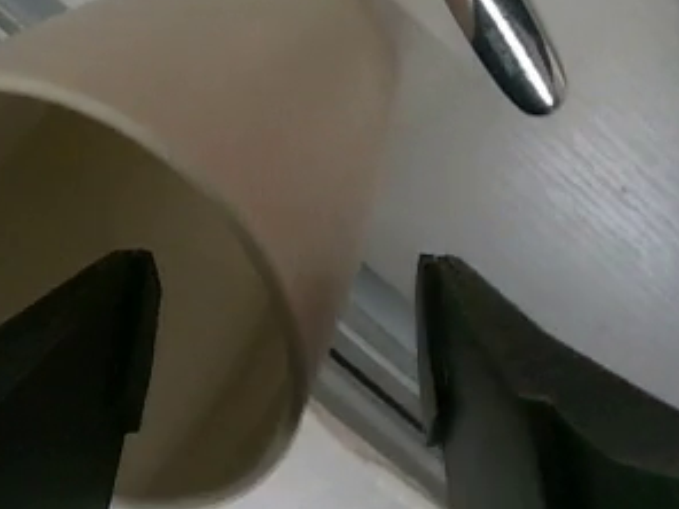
Can you tell me whether the cup at (184,120) or the surface at (198,35) is closer to the camera? cup at (184,120)
Now find how far the surface at (21,216) is from the cup at (184,120). (Unit: millimetres) Number only. 70
Camera distance of the surface at (212,157) in millimetres? Number only. 115
What's the camera depth reading for the surface at (255,232) in millimetres? Number only. 117
Of the surface at (21,216) and the surface at (379,370), which has the smaller depth? surface at (21,216)
Camera-to-surface at (677,377) range in millimetres? Number only. 232
